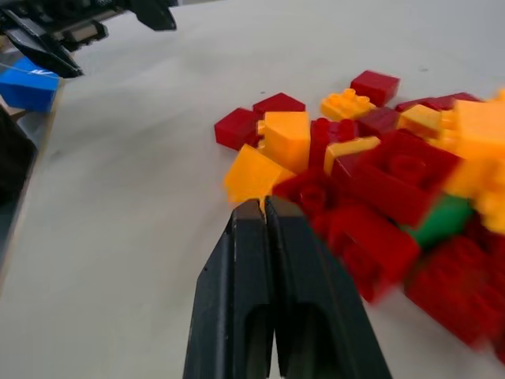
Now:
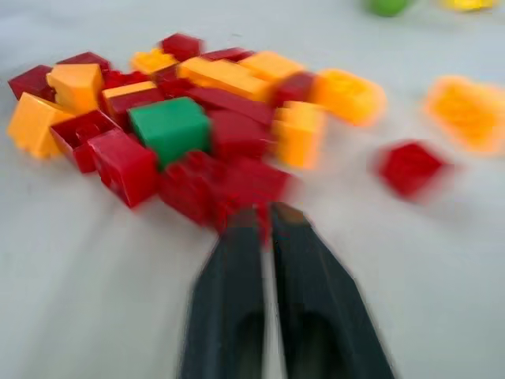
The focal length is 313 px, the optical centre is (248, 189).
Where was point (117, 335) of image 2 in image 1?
out of view
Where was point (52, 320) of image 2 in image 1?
out of view
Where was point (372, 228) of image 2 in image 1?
out of view
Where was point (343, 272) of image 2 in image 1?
on the gripper
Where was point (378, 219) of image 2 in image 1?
out of view
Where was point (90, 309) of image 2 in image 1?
out of view
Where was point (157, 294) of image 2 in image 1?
out of view
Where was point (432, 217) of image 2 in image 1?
out of view
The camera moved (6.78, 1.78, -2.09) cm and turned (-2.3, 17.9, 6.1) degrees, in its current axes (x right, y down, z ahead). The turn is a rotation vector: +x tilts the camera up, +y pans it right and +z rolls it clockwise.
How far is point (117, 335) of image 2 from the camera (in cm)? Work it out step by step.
Same point in image 1: out of view, so can't triangulate
Depth ≈ 12.7 cm
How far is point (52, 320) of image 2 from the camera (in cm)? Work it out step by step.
Same point in image 1: out of view, so can't triangulate
Depth ≈ 13.0 cm
